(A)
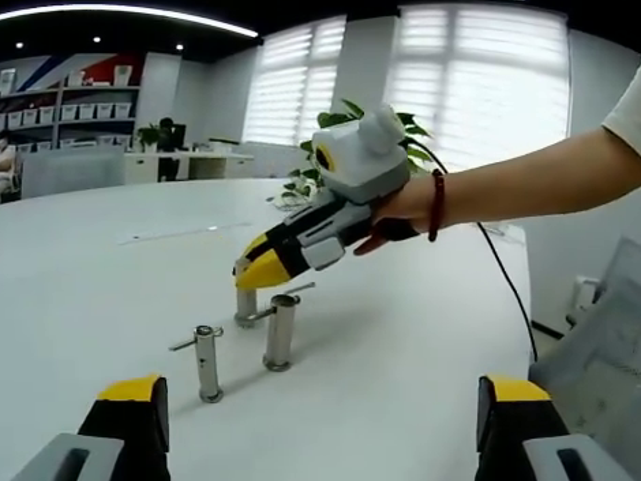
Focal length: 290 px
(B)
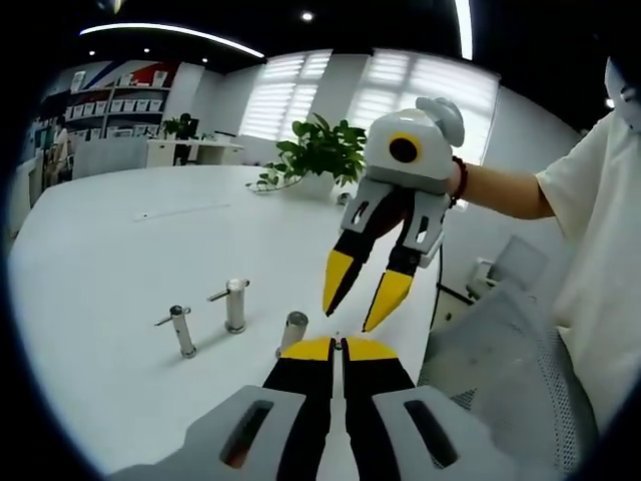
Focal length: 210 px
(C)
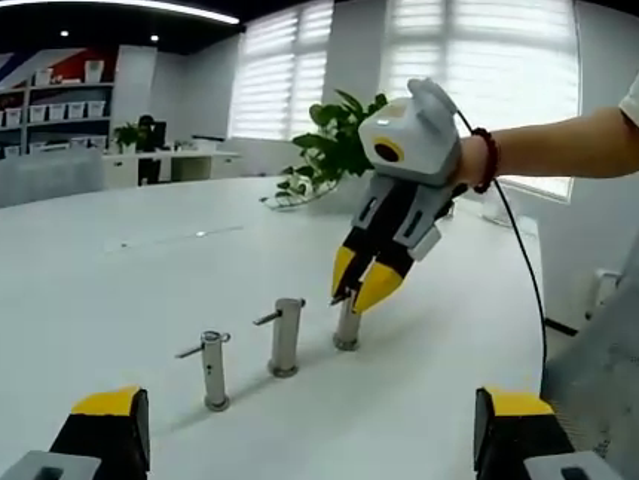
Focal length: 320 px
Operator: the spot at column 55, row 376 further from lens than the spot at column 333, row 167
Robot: No
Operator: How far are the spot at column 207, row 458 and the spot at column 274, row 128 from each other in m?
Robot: 3.742 metres or so.
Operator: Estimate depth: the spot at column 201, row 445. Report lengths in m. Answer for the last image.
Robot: The spot at column 201, row 445 sits about 0.160 metres away.
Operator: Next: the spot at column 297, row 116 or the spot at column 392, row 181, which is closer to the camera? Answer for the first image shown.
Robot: It looks like the spot at column 392, row 181 is nearer.
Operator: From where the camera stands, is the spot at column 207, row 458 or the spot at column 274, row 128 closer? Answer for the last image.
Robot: The spot at column 207, row 458.
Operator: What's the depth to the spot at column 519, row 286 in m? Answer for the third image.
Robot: 0.505 metres from the camera.
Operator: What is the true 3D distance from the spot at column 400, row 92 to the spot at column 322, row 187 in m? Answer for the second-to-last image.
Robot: Approximately 2.178 metres.
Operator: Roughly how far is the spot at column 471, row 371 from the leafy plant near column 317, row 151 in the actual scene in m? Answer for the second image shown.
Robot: About 0.817 metres apart.
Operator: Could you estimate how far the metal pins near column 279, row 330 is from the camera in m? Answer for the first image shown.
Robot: About 0.212 metres.
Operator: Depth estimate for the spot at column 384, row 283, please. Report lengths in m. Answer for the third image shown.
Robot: 0.250 metres or so.
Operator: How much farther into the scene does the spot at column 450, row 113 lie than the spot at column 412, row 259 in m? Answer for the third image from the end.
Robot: 1.588 metres, approximately.
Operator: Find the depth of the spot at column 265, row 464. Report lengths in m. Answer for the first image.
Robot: 0.135 metres or so.
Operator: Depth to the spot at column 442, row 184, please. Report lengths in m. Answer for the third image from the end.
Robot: 0.237 metres.
